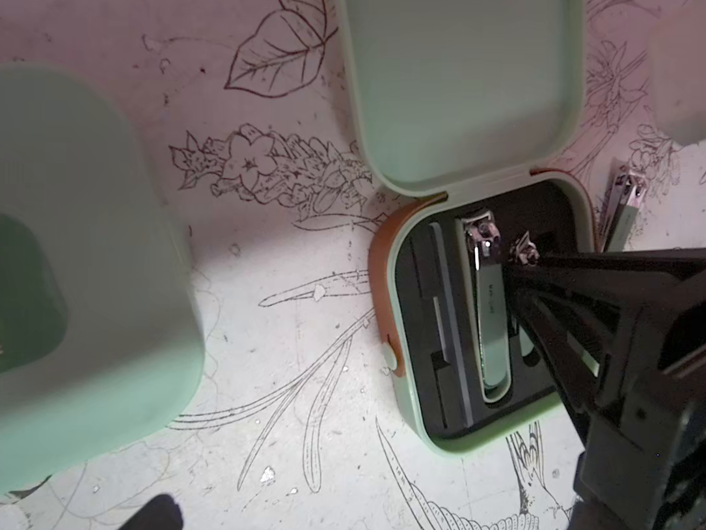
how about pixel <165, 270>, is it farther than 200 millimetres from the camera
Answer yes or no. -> No
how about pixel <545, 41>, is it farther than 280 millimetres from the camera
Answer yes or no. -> No
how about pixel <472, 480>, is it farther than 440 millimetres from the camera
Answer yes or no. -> No
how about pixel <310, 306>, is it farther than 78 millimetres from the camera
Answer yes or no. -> Yes
